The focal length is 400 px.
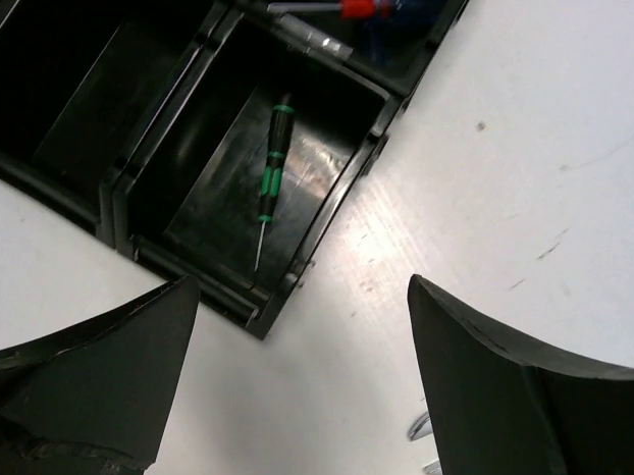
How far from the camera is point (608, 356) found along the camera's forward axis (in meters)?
0.30

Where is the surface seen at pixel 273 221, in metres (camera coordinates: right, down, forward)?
(-0.033, -0.012, 0.308)

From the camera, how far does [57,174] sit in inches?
12.05

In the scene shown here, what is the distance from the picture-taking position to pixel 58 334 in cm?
9.0

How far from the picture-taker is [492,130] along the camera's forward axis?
0.32m

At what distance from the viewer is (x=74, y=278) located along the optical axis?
12.06 inches

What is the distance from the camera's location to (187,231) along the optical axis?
30.7 centimetres

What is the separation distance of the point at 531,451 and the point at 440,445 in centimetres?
5.2

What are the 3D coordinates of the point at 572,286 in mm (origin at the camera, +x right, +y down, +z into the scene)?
(199, 39, 307)

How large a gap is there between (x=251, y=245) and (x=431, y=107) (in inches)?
7.08

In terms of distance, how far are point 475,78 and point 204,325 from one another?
290 mm

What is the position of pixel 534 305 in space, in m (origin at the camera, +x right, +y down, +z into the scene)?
(0.169, 0.053, 0.305)

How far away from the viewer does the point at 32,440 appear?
2.58 inches

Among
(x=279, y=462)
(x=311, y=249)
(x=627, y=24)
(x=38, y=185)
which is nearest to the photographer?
(x=311, y=249)

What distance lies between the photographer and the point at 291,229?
307mm

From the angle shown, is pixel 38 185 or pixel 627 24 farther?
pixel 627 24

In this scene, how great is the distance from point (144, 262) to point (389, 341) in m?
0.19

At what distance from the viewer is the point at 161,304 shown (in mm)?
118

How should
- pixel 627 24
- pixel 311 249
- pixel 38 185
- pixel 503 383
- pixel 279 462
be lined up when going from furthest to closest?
pixel 627 24, pixel 279 462, pixel 38 185, pixel 311 249, pixel 503 383

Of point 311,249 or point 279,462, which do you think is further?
point 279,462

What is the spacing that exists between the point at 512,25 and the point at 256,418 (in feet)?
1.22

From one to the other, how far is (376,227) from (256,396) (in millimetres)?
157

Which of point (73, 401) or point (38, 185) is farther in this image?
point (38, 185)
